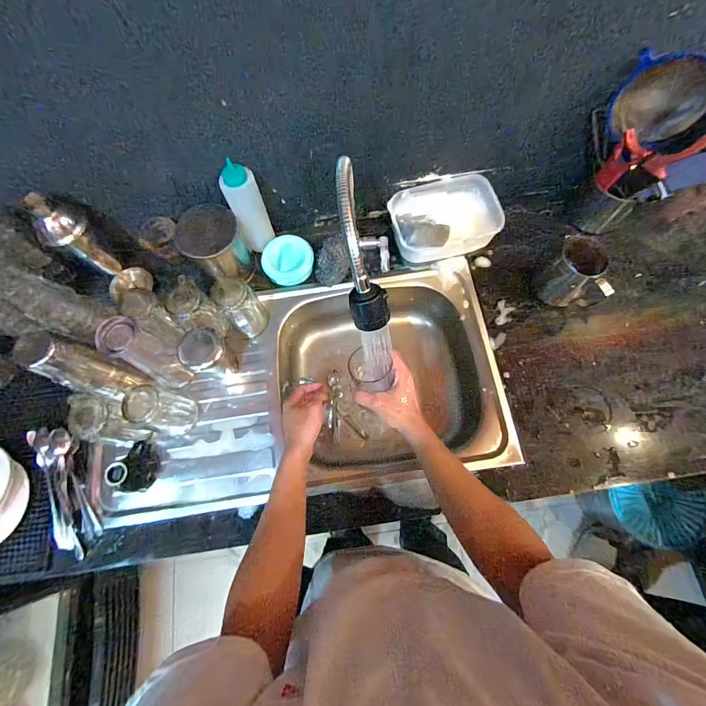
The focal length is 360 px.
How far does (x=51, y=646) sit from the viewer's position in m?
0.990

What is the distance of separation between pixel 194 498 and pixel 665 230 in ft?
3.357

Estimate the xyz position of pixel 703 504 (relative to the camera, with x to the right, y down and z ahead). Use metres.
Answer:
(1.100, 0.475, 1.116)

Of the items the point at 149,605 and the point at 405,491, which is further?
the point at 149,605

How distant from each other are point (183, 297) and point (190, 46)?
1.296 ft

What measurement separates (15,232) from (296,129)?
52.7cm

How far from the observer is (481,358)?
0.666m

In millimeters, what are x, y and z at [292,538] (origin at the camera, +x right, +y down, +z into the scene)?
(-78, 240, 458)

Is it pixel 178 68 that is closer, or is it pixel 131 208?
pixel 178 68

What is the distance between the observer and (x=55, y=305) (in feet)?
1.728

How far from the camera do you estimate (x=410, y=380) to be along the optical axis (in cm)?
55.1

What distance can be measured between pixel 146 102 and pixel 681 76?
0.850 meters

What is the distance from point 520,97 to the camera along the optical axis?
617 mm

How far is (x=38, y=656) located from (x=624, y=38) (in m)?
1.846

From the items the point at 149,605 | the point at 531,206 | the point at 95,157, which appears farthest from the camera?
the point at 149,605

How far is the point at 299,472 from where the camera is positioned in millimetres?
503

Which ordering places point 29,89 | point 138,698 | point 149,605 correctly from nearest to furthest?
point 138,698 < point 29,89 < point 149,605

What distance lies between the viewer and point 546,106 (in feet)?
2.024

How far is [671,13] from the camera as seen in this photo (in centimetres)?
49.9

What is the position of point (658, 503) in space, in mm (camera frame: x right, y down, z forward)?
(1052, 519, 1222)

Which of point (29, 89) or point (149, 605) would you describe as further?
point (149, 605)

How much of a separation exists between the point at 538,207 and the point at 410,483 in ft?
2.012

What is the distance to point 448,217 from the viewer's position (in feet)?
2.491
